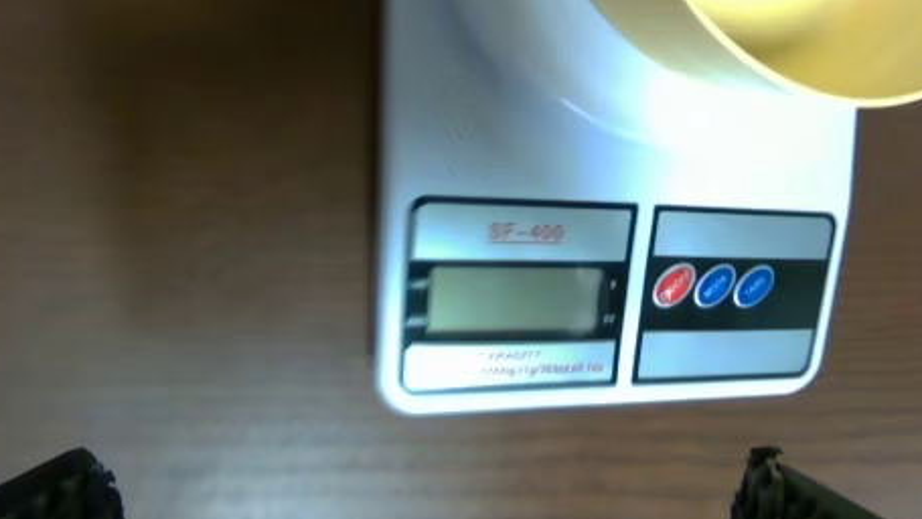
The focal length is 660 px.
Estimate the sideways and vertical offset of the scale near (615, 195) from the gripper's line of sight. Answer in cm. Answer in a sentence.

In the wrist camera view, aligning the jaws with the scale near (615, 195) takes a move of 5 centimeters right and 1 centimeter up.

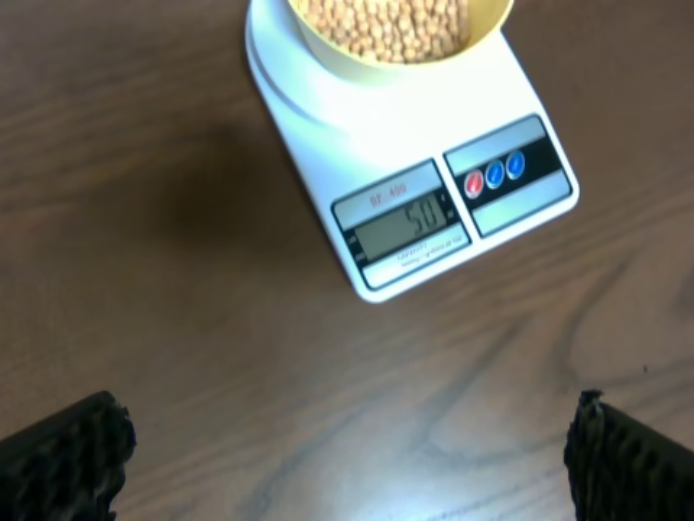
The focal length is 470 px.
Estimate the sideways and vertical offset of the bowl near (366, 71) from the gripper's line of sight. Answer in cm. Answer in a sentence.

In the wrist camera view, aligning the jaws with the bowl near (366, 71) takes a move of 1 centimeter right and 5 centimeters up.

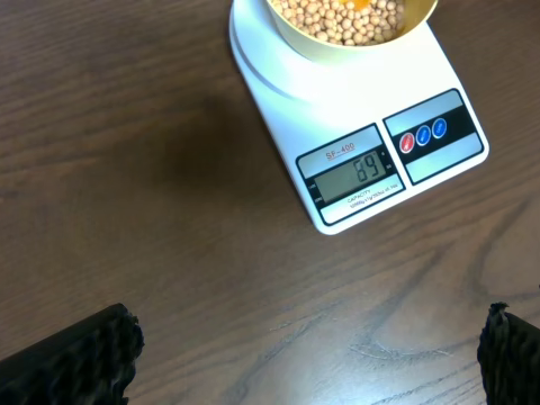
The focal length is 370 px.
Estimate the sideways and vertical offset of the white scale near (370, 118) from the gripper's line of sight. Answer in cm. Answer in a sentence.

In the wrist camera view, aligning the jaws with the white scale near (370, 118) takes a move of 4 centimeters right and 1 centimeter up.

